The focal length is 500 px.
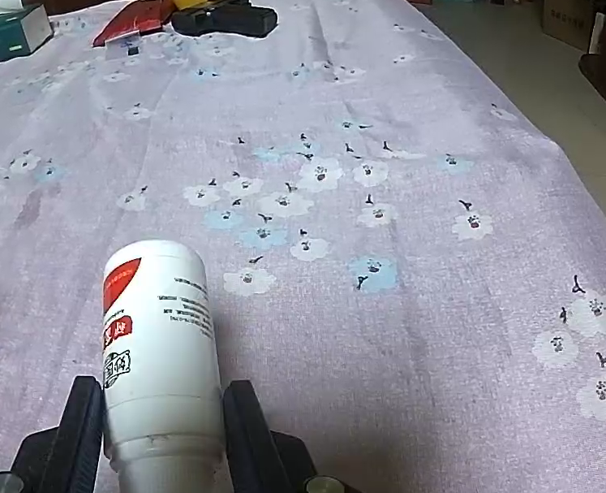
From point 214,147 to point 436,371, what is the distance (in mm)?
196

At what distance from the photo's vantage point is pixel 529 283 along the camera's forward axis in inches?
7.93

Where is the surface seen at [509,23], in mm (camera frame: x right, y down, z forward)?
(1610, -1574, 3182)

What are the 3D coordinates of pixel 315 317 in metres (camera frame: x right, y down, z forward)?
(0.006, 0.028, 0.195)

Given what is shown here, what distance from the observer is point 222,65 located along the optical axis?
1.372 ft

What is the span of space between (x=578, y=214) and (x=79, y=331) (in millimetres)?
247

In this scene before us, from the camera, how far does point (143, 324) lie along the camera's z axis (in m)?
0.114

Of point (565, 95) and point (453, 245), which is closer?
point (453, 245)

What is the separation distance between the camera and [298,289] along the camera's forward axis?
207 mm

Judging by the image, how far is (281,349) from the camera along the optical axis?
0.183m

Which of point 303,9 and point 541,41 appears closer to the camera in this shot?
point 303,9

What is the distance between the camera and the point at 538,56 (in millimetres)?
2668

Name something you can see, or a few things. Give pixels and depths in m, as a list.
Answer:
- red label [120, 330]: 0.115 m

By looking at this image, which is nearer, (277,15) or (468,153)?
(468,153)

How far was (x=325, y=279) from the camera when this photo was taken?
211 millimetres

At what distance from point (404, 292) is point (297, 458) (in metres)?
0.125

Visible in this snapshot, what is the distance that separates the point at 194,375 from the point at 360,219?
0.487ft

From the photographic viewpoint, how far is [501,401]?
16.0cm
